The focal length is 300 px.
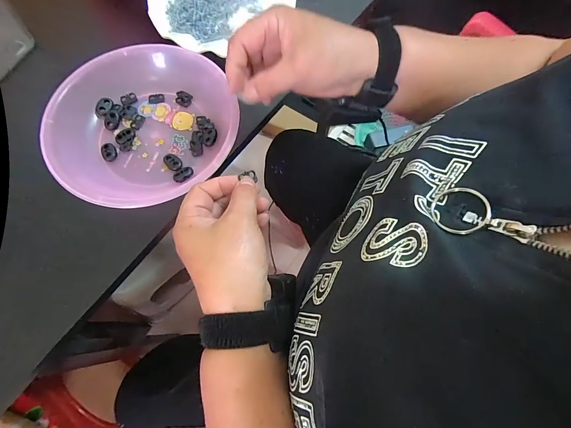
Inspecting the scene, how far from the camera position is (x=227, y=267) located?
0.205 meters

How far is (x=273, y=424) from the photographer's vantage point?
0.598 feet

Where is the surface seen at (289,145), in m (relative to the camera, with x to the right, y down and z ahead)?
(0.008, -0.132, 0.578)

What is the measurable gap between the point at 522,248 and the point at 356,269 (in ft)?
0.266

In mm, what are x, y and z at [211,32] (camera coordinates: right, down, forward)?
(-94, -231, 384)

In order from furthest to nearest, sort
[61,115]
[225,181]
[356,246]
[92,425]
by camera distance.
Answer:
[92,425] → [61,115] → [225,181] → [356,246]

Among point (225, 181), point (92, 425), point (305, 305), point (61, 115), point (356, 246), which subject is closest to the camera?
point (356, 246)

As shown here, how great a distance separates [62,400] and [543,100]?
0.776 meters

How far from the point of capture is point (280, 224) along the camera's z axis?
106.0cm

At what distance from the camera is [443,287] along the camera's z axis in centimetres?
14.8

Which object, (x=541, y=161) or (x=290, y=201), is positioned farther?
(x=290, y=201)

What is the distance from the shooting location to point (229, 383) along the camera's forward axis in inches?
7.34

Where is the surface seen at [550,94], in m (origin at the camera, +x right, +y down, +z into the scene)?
(0.154, -0.069, 0.175)

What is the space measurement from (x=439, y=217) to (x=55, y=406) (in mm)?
692

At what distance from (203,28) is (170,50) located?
0.235ft

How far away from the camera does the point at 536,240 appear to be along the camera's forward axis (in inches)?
5.65

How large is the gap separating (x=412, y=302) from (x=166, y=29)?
1.345ft

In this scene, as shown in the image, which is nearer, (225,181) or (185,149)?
(225,181)

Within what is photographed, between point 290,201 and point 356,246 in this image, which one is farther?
point 290,201

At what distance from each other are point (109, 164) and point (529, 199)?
1.188 ft

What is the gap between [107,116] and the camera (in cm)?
33.7

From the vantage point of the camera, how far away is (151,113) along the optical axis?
1.146 feet

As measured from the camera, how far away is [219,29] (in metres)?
0.389
